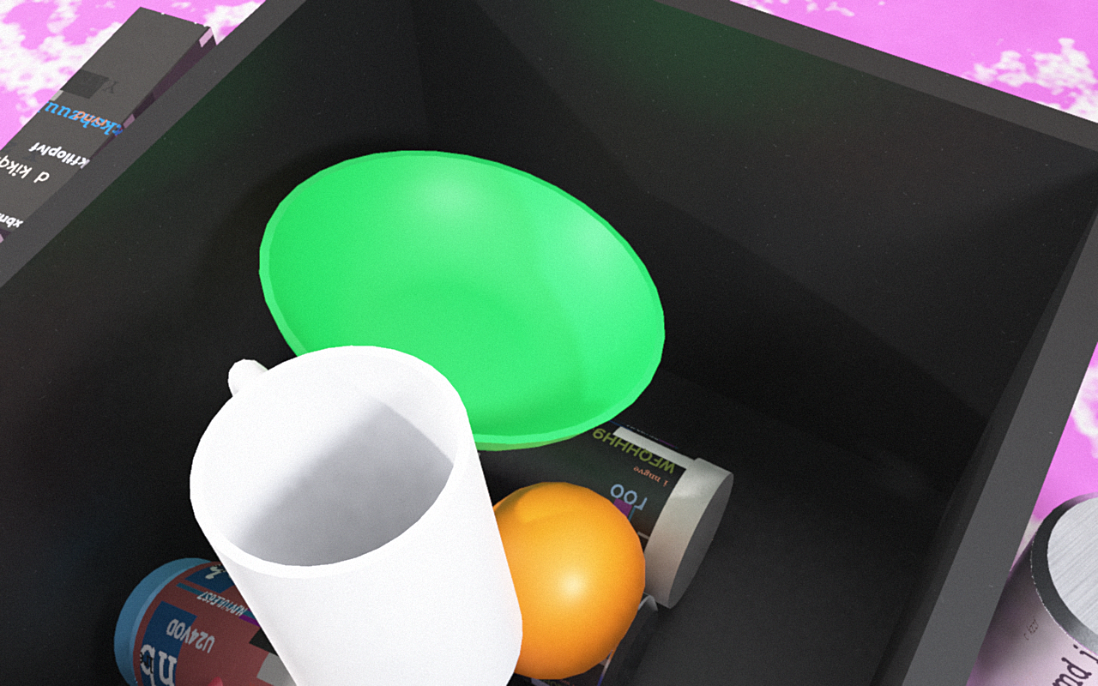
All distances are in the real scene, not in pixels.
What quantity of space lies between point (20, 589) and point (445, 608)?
0.196 m

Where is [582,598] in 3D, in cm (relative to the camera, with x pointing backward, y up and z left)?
(-41.0, -8.6, -1.1)

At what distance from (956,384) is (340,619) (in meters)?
0.302

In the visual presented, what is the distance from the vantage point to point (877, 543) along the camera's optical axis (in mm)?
545

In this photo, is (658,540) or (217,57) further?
(658,540)

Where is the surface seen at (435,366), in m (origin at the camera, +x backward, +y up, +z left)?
(-0.435, -0.008, 0.041)

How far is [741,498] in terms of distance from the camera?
56.0cm

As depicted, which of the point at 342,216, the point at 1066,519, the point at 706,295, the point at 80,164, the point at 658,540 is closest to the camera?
the point at 1066,519

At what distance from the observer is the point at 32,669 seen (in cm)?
45.3

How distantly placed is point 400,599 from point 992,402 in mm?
297

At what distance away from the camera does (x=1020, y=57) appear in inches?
29.05

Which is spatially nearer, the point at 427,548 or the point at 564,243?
the point at 427,548

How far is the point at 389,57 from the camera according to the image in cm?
50.4

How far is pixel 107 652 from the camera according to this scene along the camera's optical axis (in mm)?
495

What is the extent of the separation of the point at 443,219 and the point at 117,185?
0.129m

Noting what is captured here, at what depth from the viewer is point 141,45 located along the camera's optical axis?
70.4 cm

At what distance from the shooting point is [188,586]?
448mm

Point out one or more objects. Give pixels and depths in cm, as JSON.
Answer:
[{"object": "bowl", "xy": [468, 288], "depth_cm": 46.8}]
